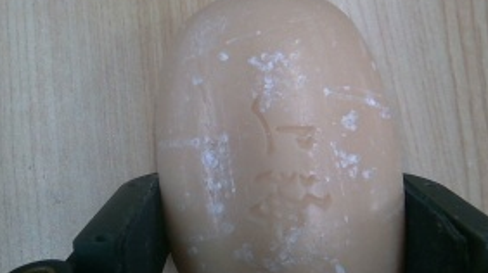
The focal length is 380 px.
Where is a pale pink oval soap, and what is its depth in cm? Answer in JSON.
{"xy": [277, 149], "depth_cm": 7.1}
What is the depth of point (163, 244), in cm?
8.6
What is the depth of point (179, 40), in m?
0.082
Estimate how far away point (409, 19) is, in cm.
11.0
